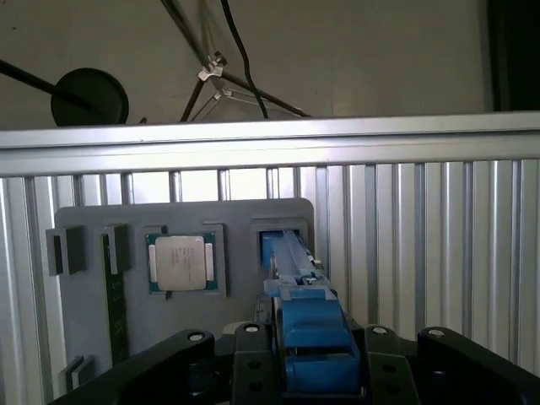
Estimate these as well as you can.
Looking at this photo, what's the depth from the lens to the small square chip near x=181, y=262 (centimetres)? Approximately 25.5 centimetres.
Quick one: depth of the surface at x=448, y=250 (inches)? The surface at x=448, y=250 sits about 10.9 inches away.
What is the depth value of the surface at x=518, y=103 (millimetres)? Its depth is about 974 millimetres.
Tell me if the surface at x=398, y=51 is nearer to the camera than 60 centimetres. nope
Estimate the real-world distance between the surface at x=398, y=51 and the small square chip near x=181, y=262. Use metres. 1.093 metres
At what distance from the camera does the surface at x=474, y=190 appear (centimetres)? It's 27.6 centimetres away.
